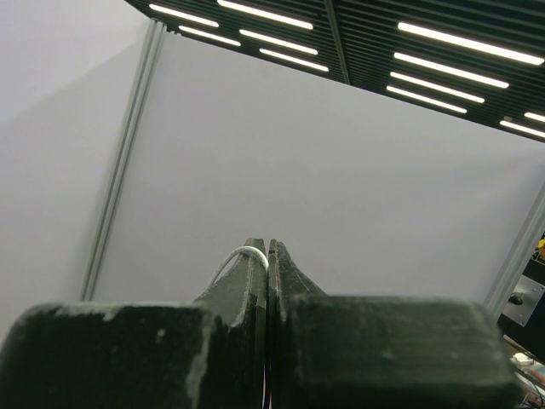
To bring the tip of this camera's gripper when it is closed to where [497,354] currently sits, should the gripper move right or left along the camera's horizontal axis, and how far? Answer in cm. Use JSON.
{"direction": "right", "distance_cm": 2.5}

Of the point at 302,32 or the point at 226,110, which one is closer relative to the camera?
the point at 226,110

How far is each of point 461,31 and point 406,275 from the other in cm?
237.0

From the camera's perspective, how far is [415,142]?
761mm

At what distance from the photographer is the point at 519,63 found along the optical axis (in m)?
2.62

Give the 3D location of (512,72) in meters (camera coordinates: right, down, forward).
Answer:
(2.025, -1.131, 2.802)

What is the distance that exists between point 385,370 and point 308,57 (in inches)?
151.19

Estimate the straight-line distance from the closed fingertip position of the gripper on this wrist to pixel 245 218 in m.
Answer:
0.74

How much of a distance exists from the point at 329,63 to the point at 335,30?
76.8cm

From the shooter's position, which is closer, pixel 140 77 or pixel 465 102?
pixel 140 77

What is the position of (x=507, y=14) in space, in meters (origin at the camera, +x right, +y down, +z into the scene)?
(1.469, -1.204, 2.074)

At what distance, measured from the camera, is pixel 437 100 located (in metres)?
3.77

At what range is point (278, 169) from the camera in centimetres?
85.4

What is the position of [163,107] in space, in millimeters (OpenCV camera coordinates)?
(-307, -274, 926)

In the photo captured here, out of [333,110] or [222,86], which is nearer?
[333,110]

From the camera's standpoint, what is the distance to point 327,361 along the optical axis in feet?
0.10

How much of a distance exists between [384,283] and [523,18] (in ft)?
7.42

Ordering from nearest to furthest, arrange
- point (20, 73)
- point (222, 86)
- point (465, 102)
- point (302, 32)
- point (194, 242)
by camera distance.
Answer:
1. point (20, 73)
2. point (222, 86)
3. point (194, 242)
4. point (302, 32)
5. point (465, 102)

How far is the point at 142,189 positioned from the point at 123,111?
224 mm

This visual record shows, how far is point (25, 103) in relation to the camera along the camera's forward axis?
0.67m

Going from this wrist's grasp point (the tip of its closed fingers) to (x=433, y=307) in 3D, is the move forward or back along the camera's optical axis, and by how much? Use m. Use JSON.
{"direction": "back", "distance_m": 0.115}

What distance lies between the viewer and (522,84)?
9.752ft

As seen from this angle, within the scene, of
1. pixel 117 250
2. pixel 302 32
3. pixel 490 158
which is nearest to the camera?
pixel 490 158

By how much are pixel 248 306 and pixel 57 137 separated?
86.5 centimetres

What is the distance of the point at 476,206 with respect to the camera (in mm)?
736

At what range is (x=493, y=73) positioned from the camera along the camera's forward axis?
2.91m

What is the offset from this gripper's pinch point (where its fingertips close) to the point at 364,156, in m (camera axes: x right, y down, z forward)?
(0.219, -0.137, 0.645)
